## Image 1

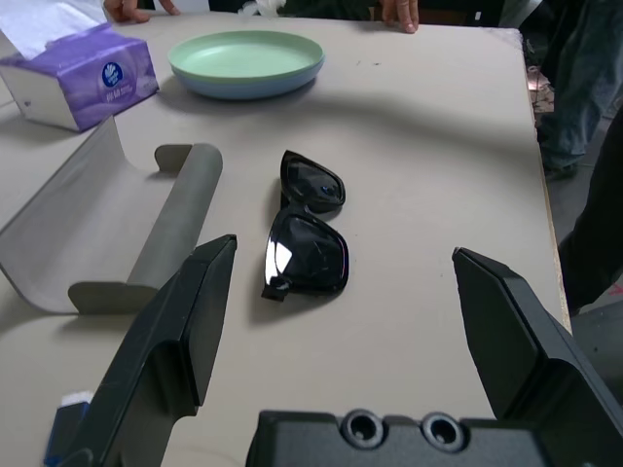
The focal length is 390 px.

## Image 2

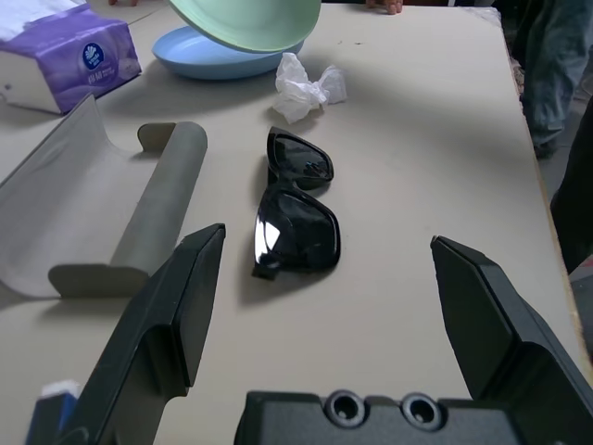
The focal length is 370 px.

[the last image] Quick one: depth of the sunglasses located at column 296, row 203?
Approx. 9.3 inches
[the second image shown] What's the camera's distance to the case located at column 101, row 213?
Approx. 10.2 inches
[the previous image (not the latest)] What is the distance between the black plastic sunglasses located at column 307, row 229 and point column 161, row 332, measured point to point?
Approx. 7.0 inches
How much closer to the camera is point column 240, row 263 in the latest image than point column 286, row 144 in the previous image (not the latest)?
5.7 inches
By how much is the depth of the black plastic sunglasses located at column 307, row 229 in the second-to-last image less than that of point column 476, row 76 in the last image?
6.1 inches
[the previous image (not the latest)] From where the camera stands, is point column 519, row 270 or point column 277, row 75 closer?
Point column 519, row 270
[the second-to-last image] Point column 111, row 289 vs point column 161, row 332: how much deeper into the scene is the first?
Approx. 5.2 inches
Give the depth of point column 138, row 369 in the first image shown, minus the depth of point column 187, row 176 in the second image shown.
-7.5 inches
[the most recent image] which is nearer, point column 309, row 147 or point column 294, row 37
Point column 309, row 147
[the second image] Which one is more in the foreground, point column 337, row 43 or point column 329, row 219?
Point column 329, row 219
